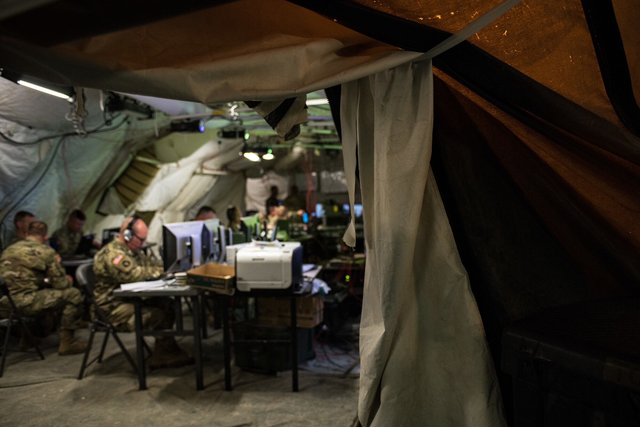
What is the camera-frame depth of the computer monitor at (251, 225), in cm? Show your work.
Edges: (250, 215), (250, 241)
Physical size parallel to the image plane ≈ 33.7 cm
Size in pixels = 241 - 215 = 26 px
Focal length ≈ 430 px
Distance = focal length × physical size / size in pixels = 430 × 33.7 / 26 = 557.3 cm
